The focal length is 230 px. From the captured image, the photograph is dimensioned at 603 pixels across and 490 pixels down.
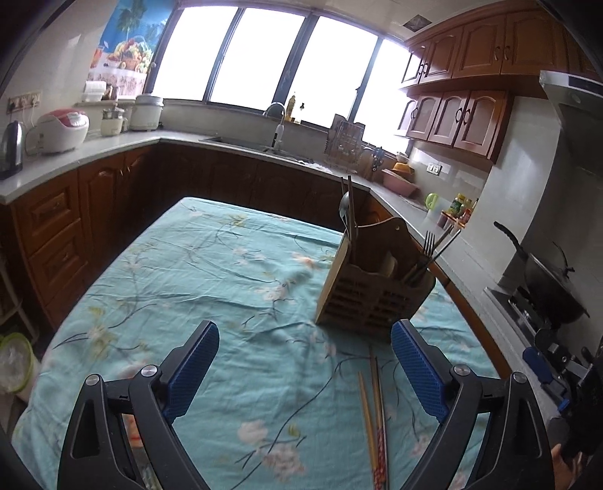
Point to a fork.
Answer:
[429,243]

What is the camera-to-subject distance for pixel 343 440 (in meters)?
0.198

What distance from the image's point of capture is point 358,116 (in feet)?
5.830

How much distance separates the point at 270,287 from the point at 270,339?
4.17 inches

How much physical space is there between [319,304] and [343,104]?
199.6 cm

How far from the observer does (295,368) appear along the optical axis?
0.270 meters

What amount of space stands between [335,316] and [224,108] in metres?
1.926

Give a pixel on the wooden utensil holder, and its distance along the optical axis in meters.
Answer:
(371, 293), 0.316 meters

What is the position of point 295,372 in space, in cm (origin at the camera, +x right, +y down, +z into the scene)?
(-1.2, 14.2, 26.5)

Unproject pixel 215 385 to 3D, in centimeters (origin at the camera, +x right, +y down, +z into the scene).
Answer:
(-10.0, 14.0, 21.6)

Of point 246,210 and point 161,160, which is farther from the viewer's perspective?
point 161,160

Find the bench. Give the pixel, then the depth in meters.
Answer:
(196,271), 0.359 meters

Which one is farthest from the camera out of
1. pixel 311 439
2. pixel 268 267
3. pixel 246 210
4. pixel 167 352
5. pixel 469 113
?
pixel 469 113

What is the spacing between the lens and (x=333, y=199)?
1.428 meters

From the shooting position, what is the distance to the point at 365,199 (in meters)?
1.412

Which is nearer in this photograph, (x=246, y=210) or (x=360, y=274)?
(x=360, y=274)

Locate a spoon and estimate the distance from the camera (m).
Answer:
(343, 211), 0.313 m

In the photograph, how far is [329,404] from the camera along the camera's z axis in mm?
238

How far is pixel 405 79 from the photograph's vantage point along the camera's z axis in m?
1.359

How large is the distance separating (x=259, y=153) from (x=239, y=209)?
2.632 ft

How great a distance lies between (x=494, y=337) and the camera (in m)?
0.405
